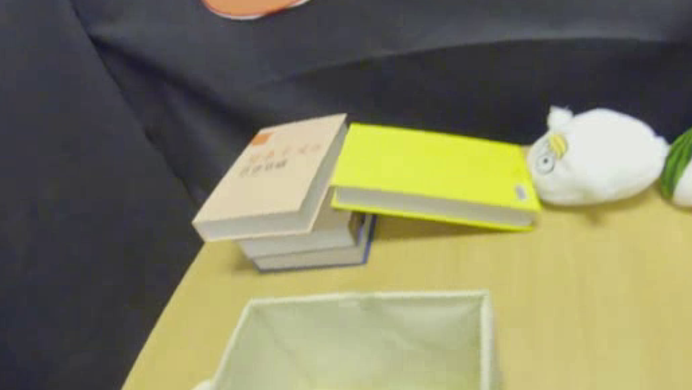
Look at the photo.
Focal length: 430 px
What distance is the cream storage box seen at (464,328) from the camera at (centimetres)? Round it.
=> The camera is 28 centimetres from the cream storage box seen at (464,328).
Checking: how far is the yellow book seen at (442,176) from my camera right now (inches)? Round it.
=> Depth: 21 inches.
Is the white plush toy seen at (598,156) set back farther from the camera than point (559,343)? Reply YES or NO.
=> YES
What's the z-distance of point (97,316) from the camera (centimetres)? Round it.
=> Approximately 80 centimetres.
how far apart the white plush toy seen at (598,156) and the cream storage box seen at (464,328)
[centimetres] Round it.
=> Approximately 34 centimetres.
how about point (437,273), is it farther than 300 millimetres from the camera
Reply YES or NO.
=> YES
